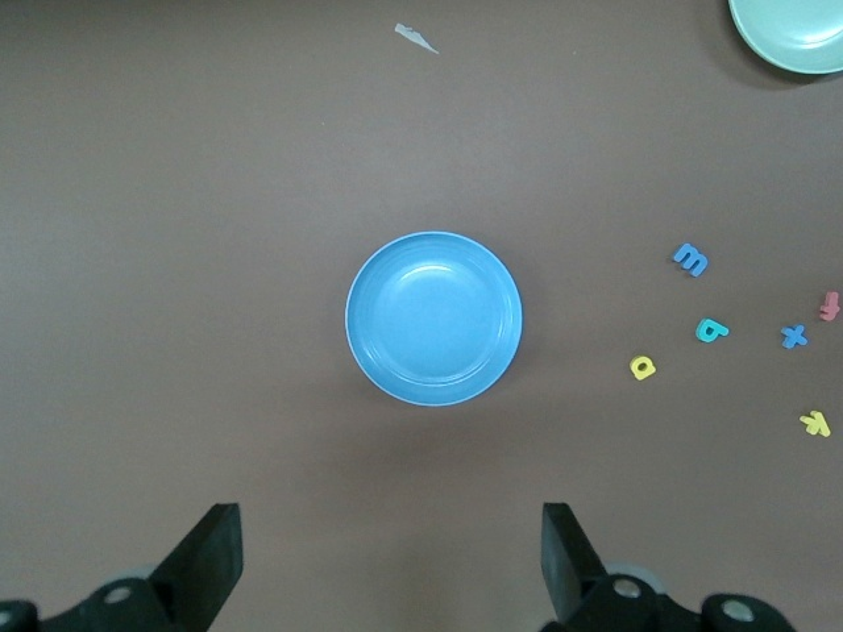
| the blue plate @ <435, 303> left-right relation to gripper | right |
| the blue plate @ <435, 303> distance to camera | 58.7 cm |
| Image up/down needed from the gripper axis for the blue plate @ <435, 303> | up |
